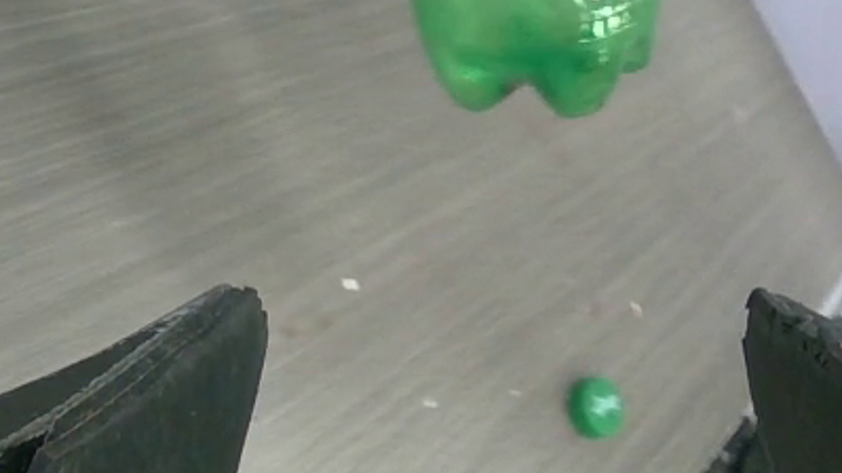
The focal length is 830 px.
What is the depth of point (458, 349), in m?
0.379
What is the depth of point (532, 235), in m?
0.438
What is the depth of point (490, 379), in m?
0.385
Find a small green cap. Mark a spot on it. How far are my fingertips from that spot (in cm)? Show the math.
Where the fingertips would meet: pixel (502, 311), depth ~ 14.9 cm
Small green cap: pixel (596, 400), depth ~ 40.9 cm
Ahead = object depth - fingertip depth = 40.9 - 14.9 = 26.0 cm
Right of the fingertips ~ 4.0 cm
Down from the fingertips ~ 7.6 cm
Distance = sqrt(ahead**2 + right**2 + down**2) = sqrt(26.0**2 + 4.0**2 + 7.6**2) = 27.4 cm
